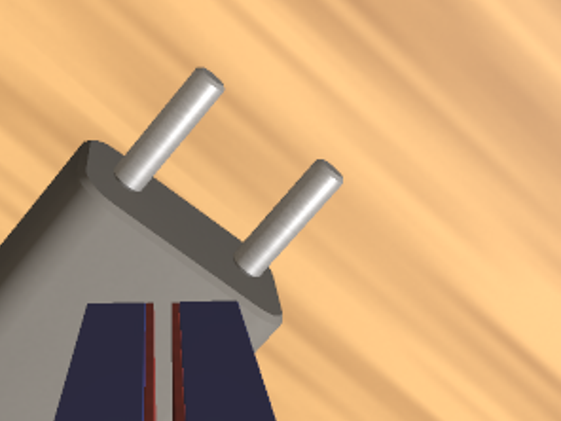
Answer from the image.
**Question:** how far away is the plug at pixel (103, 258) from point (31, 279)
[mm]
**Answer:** 9mm

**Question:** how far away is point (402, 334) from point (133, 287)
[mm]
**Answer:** 46mm

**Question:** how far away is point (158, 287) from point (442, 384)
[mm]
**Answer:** 53mm

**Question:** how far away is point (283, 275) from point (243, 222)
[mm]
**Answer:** 10mm

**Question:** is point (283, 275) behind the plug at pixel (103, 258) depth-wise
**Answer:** yes

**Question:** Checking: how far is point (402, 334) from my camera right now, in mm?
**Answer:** 151mm

